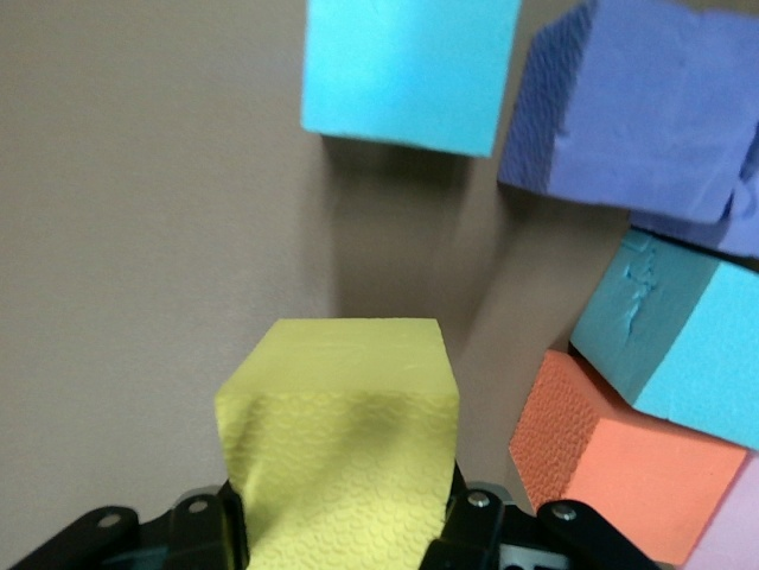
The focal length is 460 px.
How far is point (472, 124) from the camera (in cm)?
13.7
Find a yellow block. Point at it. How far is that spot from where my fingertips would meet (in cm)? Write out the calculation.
Where the fingertips would meet: at (352, 454), depth ≈ 16.4 cm
Yellow block: at (338, 415), depth ≈ 10.9 cm
Ahead = object depth - fingertip depth = 10.9 - 16.4 = -5.5 cm
Right of the fingertips ≈ 0.0 cm
Down from the fingertips ≈ -2.9 cm
Straight-line distance = sqrt(ahead^2 + right^2 + down^2) = sqrt((-5.5)^2 + 0.0^2 + (-2.9)^2) = 6.2 cm
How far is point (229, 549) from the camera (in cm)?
9.2
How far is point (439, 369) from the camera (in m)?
0.12
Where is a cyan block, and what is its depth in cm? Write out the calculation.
Position in the image: (401, 71)
Edge pixels: (305, 63), (505, 78)
Apparent span = sqrt((505 - 305)^2 + (78 - 63)^2) = 201 px
Actual span ≈ 5.8 cm
Distance = focal length * actual span / apparent span = 460 * 5.8 / 201 = 13.3 cm
